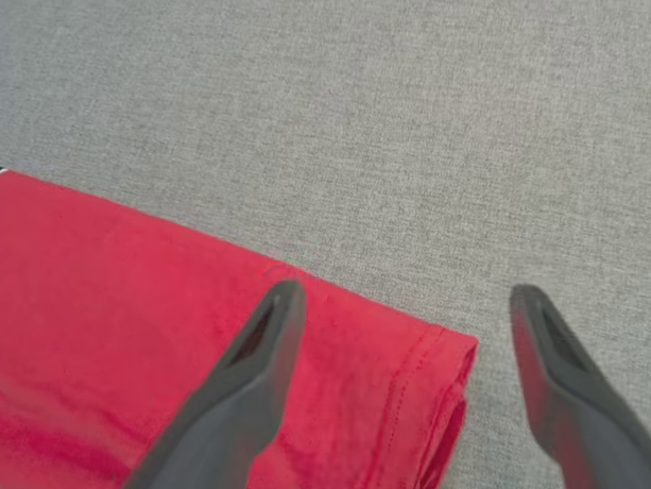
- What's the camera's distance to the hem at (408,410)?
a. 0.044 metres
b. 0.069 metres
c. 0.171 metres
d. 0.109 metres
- c
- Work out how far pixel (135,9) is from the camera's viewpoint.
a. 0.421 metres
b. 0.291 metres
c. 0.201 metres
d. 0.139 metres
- b
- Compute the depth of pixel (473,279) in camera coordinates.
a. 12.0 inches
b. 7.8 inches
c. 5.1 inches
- b
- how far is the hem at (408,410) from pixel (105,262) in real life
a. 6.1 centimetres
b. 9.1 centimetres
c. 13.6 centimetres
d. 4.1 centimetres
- c
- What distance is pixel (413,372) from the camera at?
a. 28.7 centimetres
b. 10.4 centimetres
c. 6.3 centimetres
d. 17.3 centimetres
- d
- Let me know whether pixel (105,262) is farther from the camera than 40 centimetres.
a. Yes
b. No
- b
